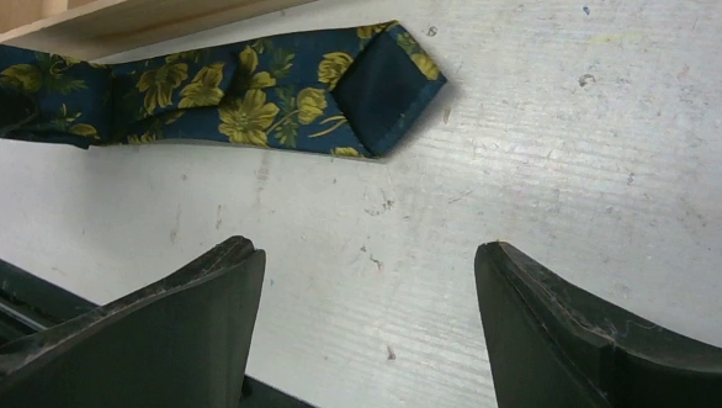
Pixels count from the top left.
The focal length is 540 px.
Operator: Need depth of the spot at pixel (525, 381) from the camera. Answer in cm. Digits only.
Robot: 10.4
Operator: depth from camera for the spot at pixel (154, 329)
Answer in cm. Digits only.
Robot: 8.3
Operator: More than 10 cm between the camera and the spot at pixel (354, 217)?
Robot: Yes
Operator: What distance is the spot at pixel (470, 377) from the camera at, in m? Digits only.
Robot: 0.234
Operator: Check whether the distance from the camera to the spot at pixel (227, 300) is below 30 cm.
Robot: Yes
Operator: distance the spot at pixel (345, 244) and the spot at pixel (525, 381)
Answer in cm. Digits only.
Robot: 17.2
